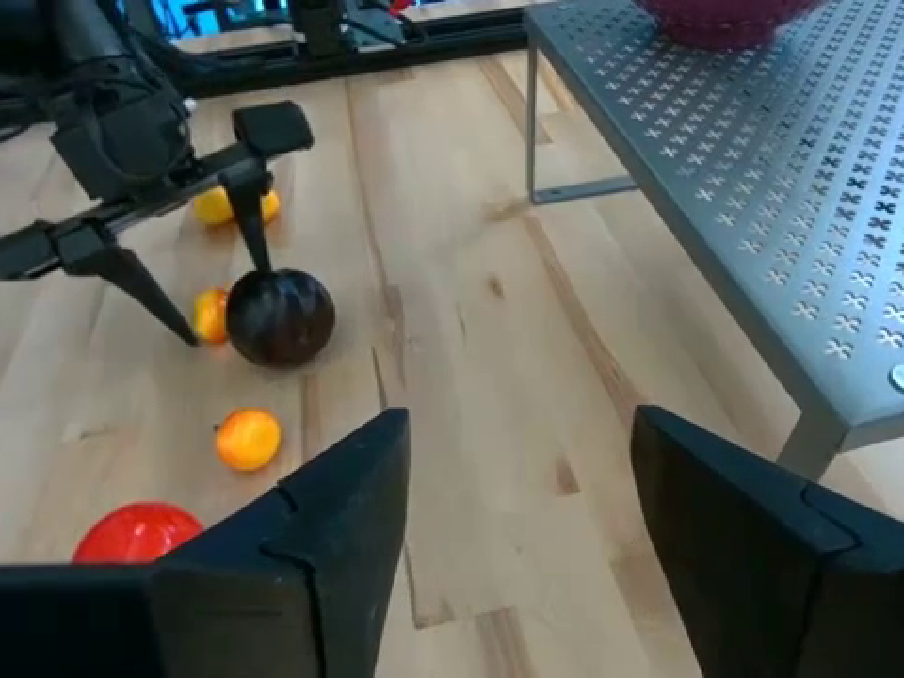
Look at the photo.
After a horizontal flip (left swapped with right), which half of the image would the red ball be in, right or left?
(A) right
(B) left
-> (A)
If something struck the red ball on its right as seen in the photo, would the red ball move toward the edge or the middle of the frame?
(A) the edge
(B) the middle
-> (A)
